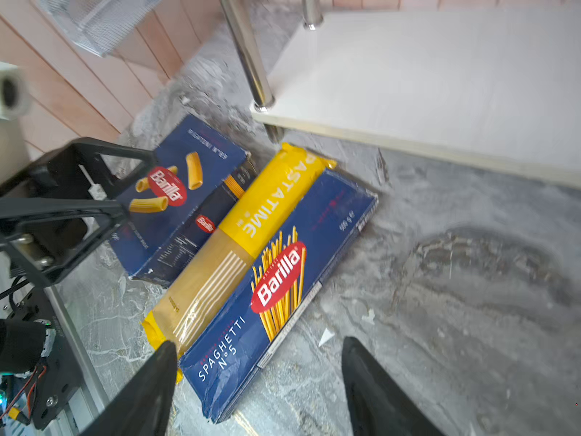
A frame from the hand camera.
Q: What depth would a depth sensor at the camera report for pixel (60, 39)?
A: 40.1 cm.
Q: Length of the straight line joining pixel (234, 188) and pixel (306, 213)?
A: 10.3 cm.
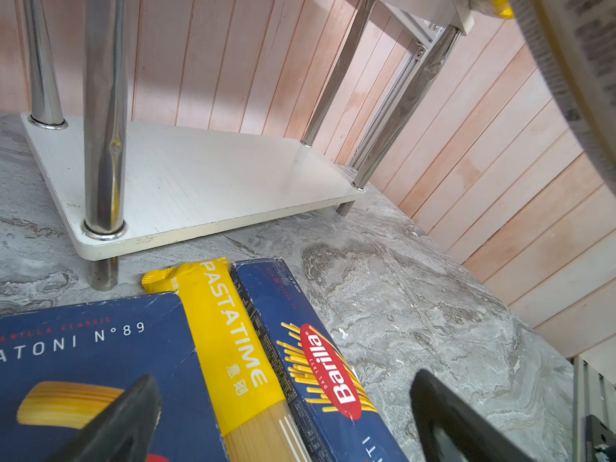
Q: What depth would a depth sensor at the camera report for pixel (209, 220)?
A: 26.0 cm.
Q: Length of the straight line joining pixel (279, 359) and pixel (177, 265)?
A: 14.9 cm.
